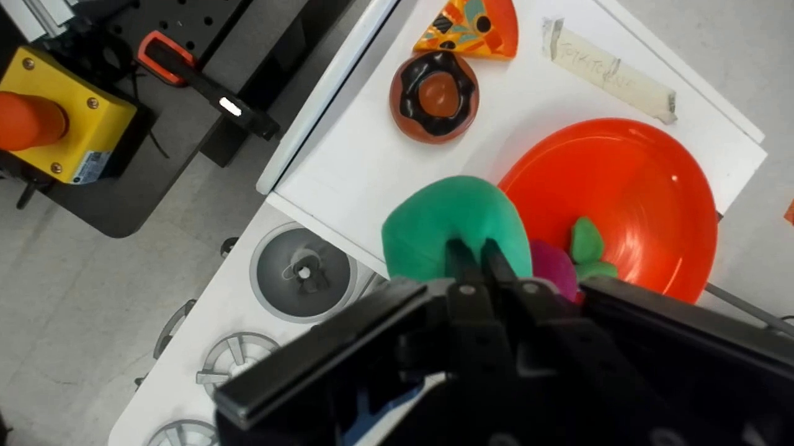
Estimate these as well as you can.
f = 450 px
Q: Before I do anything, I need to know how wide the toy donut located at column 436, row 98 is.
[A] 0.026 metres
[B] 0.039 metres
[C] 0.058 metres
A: [C] 0.058 metres
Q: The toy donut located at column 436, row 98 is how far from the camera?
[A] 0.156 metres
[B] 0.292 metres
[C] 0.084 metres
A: [B] 0.292 metres
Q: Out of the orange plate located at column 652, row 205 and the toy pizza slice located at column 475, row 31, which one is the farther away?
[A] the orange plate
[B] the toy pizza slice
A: [A] the orange plate
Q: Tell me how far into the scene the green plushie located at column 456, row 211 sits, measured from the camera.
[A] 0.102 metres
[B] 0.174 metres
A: [B] 0.174 metres
